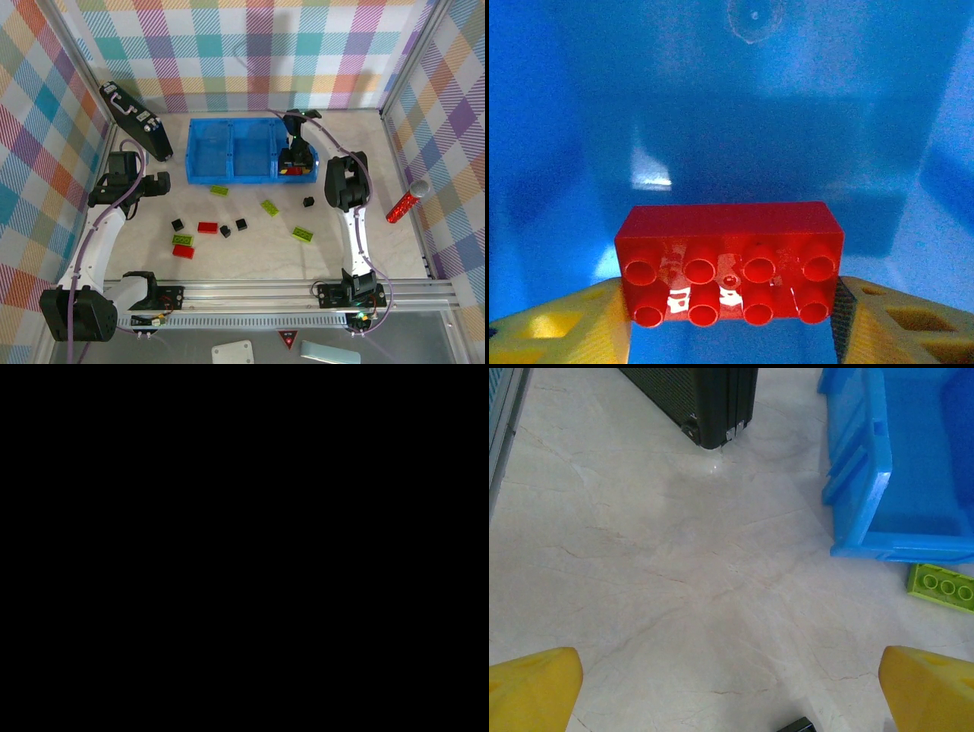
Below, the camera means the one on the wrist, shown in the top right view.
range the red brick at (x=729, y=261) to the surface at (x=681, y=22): 7 cm
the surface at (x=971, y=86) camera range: 9 cm
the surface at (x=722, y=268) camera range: 9 cm
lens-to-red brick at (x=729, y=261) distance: 8 cm
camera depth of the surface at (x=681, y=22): 9 cm
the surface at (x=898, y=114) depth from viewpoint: 10 cm
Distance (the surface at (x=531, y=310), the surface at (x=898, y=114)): 12 cm
